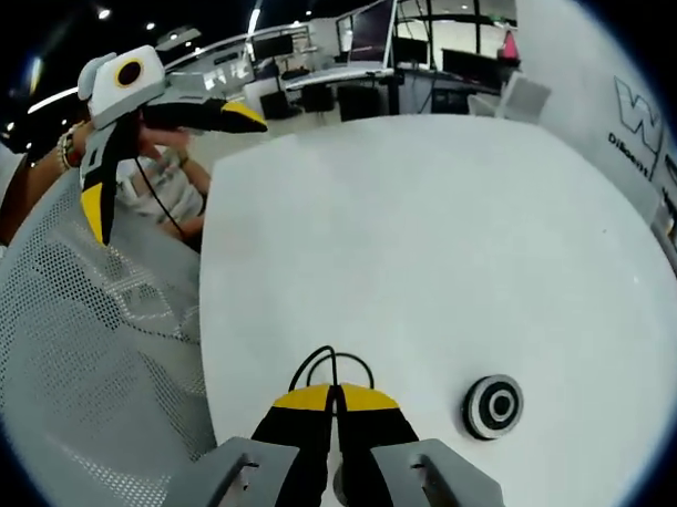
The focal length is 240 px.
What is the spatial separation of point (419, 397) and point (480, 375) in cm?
4.7

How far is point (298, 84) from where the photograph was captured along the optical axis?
42.9 centimetres

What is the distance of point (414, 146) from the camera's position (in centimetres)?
35.1

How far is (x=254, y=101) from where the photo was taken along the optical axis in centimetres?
276.0

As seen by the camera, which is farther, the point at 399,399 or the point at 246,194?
the point at 246,194

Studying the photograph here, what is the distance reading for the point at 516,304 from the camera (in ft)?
0.50

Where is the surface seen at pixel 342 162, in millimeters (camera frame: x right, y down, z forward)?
(7, -133, 321)

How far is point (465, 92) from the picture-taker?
54.30 inches

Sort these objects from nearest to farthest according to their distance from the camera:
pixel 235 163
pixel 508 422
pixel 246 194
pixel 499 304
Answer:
pixel 508 422 < pixel 499 304 < pixel 246 194 < pixel 235 163

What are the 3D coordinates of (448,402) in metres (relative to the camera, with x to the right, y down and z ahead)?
(0.071, 0.094, 0.116)

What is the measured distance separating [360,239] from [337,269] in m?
0.04

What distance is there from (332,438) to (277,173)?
1.062 feet

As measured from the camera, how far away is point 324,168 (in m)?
0.31

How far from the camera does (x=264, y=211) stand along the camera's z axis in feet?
0.85

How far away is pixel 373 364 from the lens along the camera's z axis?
140mm

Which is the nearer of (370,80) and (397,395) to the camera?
(397,395)

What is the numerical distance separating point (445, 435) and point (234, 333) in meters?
0.17
